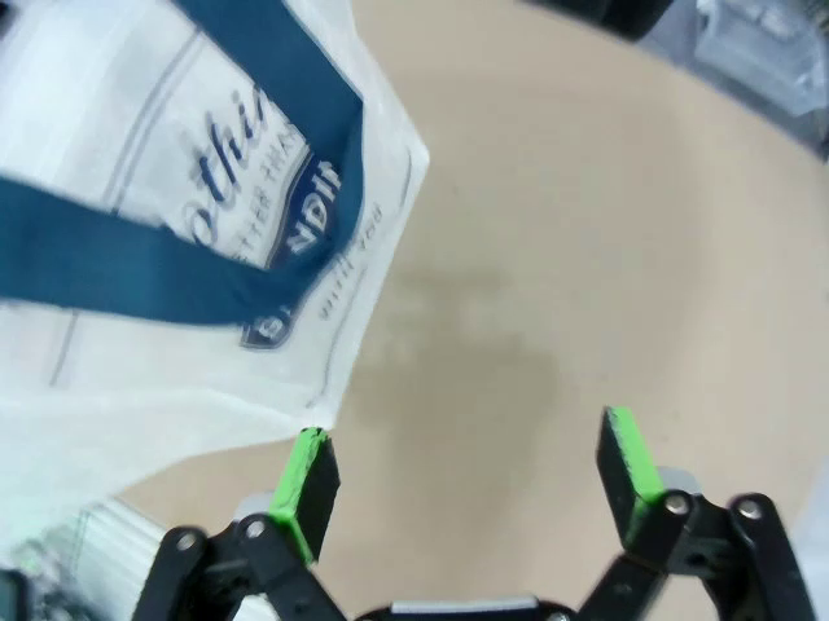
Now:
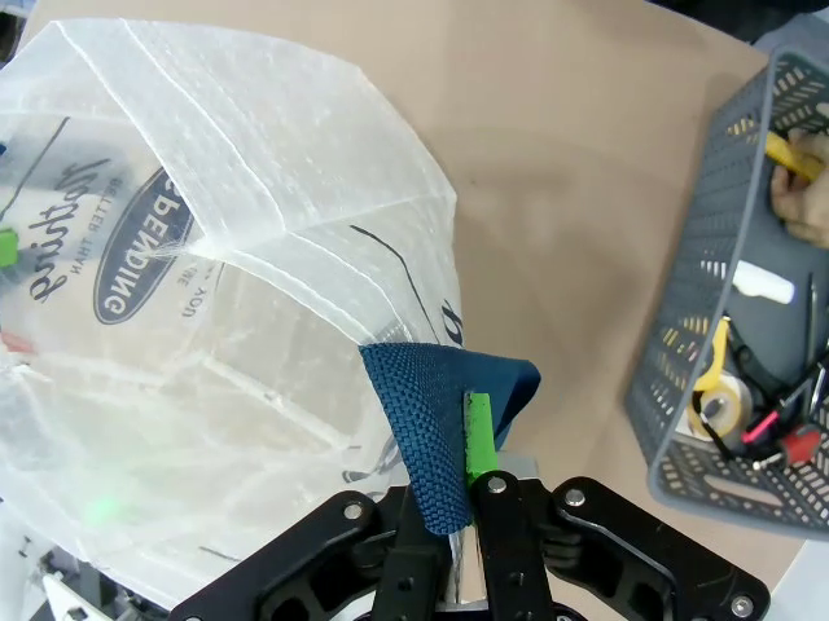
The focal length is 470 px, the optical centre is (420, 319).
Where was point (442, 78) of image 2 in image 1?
[441, 92]
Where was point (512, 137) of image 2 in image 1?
[501, 152]
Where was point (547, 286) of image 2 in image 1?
[526, 292]
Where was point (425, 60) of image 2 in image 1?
[427, 74]
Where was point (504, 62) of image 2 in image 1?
[499, 86]
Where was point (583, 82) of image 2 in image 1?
[569, 111]
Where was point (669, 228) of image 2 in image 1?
[641, 247]
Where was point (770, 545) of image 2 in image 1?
hidden
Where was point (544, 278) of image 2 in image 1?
[524, 284]
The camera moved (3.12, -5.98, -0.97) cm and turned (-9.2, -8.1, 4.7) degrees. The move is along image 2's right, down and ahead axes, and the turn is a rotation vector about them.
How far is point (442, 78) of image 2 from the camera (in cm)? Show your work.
In image 1: (441, 92)
Lens distortion: too large to triangulate
Estimated depth ≈ 32.9 cm
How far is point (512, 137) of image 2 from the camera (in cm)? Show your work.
In image 1: (501, 152)
Lens distortion: too large to triangulate
Estimated depth ≈ 32.9 cm
